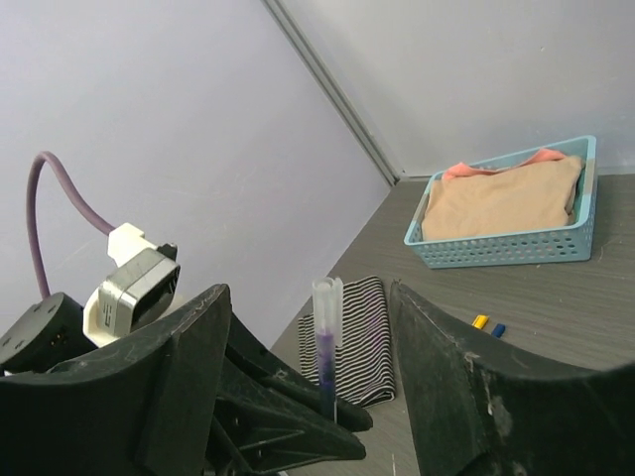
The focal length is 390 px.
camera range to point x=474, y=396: 0.071 m.
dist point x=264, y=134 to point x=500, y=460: 0.894 m.
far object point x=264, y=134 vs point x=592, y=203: Point x=264, y=134.
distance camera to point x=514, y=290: 0.612 m.
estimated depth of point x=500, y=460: 0.067 m.
